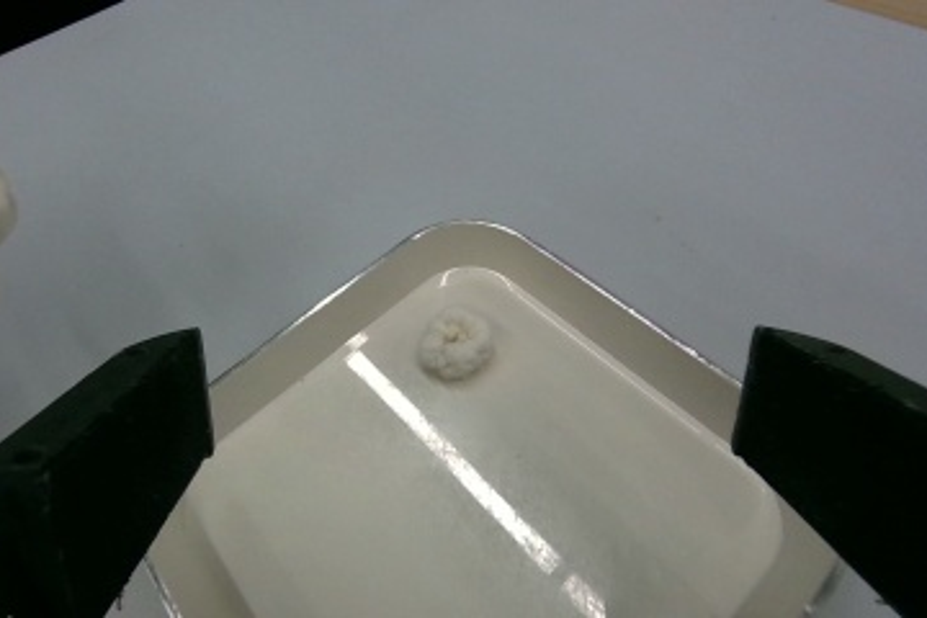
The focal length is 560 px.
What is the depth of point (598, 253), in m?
0.207
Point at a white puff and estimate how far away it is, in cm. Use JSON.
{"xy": [454, 341], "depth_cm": 18.2}
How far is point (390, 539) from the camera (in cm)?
15.7
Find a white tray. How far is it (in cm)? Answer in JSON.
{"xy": [534, 490], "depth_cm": 16.0}
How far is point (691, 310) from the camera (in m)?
0.189
